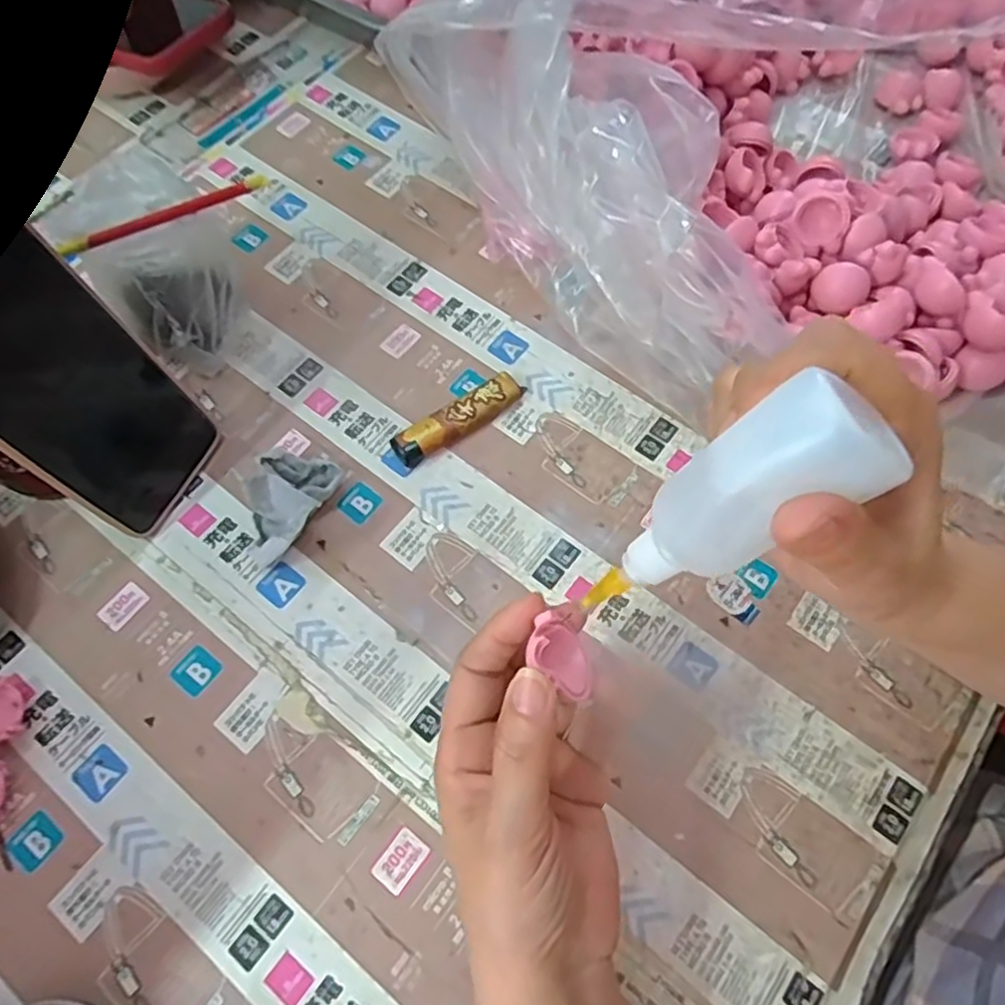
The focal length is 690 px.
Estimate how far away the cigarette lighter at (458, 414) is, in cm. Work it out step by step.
Endpoints: (396, 457), (518, 383)
Physical size ≈ 8.2 cm
Size in the image = √((518 - 396)² + (457 - 383)²) = 143 px
Depth = focal length · physical size / size in the image = 690 · 8.2 / 143 = 39.6 cm
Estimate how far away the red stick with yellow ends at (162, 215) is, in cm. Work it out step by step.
Endpoints: (59, 254), (266, 178)
Physical size ≈ 11.7 cm
Size in the image = √((266 - 59)² + (254 - 178)²) = 221 px
Depth = focal length · physical size / size in the image = 690 · 11.7 / 221 = 36.5 cm
